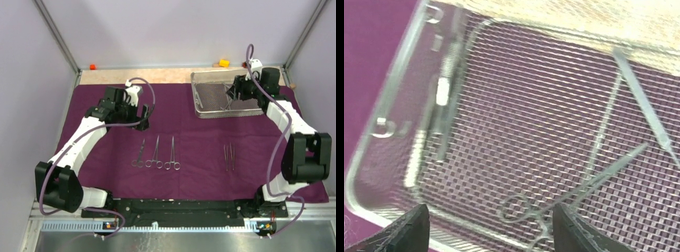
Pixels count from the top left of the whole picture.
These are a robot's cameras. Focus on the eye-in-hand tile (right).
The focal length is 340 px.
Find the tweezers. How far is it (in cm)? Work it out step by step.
Position in the image: (647, 111)
Opposite edges: (615, 49), (678, 168)
Apparent size = √((678 - 615)² + (168 - 49)²) = 135 px
Actual size ≈ 12.4 cm
Depth = focal length × actual size / apparent size = 340 × 12.4 / 135 = 31.2 cm
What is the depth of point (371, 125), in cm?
28.0
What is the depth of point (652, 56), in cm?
30.9
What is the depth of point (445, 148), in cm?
33.3
